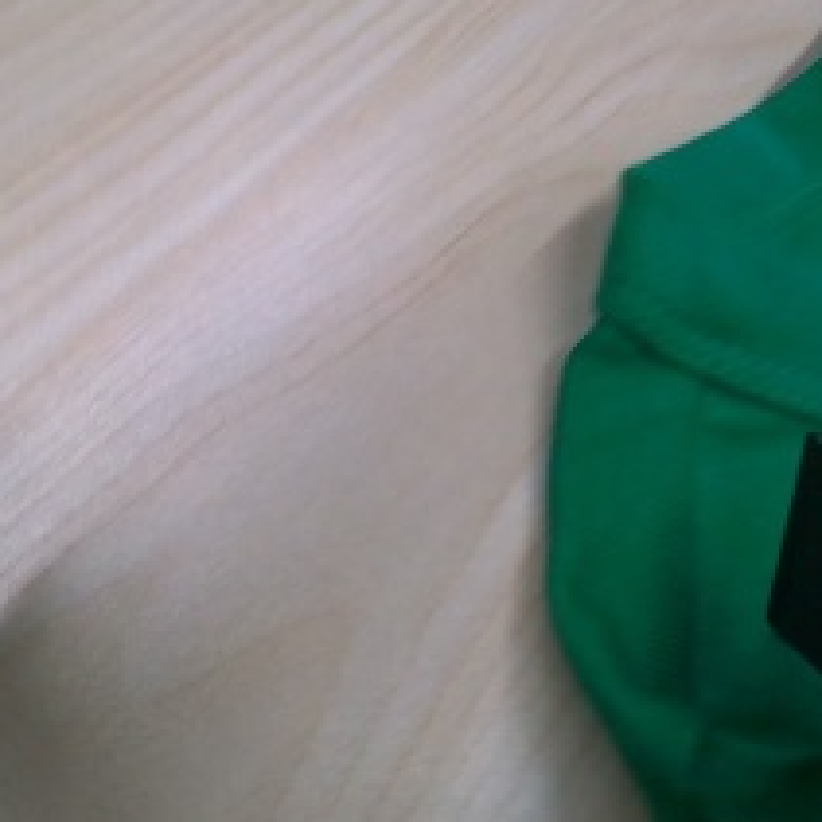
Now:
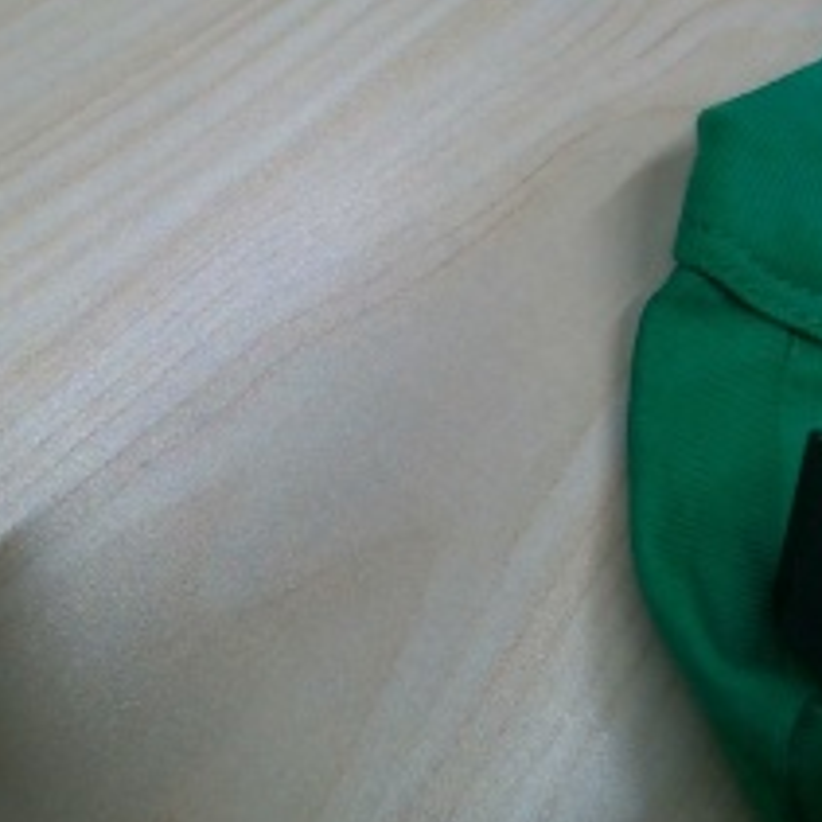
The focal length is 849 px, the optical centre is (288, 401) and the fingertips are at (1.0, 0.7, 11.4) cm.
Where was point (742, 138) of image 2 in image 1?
[656, 199]
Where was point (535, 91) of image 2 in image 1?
[458, 158]
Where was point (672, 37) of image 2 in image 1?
[590, 101]
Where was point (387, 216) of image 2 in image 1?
[312, 289]
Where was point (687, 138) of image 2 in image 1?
[604, 202]
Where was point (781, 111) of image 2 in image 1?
[700, 168]
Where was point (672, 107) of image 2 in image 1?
[588, 173]
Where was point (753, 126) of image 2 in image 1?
[668, 187]
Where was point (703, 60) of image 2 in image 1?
[620, 125]
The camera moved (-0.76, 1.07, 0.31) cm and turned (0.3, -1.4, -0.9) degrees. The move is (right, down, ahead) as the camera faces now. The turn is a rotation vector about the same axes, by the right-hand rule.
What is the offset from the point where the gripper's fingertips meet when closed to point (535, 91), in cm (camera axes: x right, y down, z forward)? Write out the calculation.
Match in image 1: (458, 158)
Lens distortion: small
Without the rotation = (458, 158) rotated by (-0.3, 1.4, 0.9) degrees = (483, 164)
Disparity in y = 164 - 91 = 73 px
Pixels from centre = 164 - 401 = -237 px
Depth = (focal length × move down - pixels from centre × move ahead) / disparity = (849 × 1.07 - (-237) × 0.31) / 73 = (908.43 - (-73.47)) / 73 = 981.9 / 73 = 13.5 cm
Right of the camera = (x - centre x) × depth / focal length = (535 - 288) × 13.5 / 849 = 3.9 cm
Down from the camera = (y - centre y) × depth / focal length = (91 - 401) × 13.5 / 849 = -4.9 cm
From the fingertips = (right, down, depth) - fingertips = (3.9, -4.9, 13.5) - (1.0, 0.7, 11.4) = (2.9, -5.6, 2.1) cm
Between the fingers? no
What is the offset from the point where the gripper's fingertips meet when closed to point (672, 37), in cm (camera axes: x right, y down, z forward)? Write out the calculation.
Match in image 1: (590, 101)
Lens distortion: small
Without the rotation = (590, 101) rotated by (-0.3, 1.4, 0.9) degrees = (618, 108)
Disparity in y = 108 - 37 = 71 px
Pixels from centre = 108 - 401 = -293 px
Depth = (focal length × move down - pixels from centre × move ahead) / disparity = (849 × 1.07 - (-293) × 0.31) / 71 = (908.43 - (-90.83)) / 71 = 999.26 / 71 = 14.1 cm
Right of the camera = (x - centre x) × depth / focal length = (672 - 288) × 14.1 / 849 = 6.4 cm
Down from the camera = (y - centre y) × depth / focal length = (37 - 401) × 14.1 / 849 = -6.0 cm
From the fingertips = (right, down, depth) - fingertips = (6.4, -6.0, 14.1) - (1.0, 0.7, 11.4) = (5.4, -6.7, 2.7) cm
Between the fingers? no
